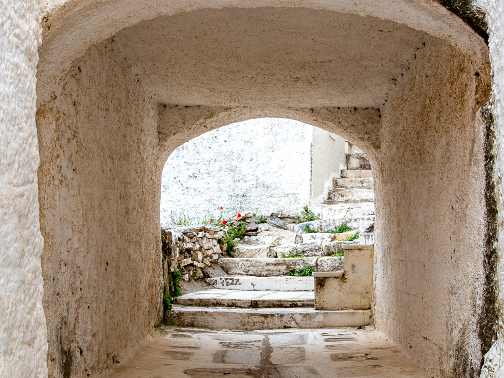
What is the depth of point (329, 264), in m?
7.078
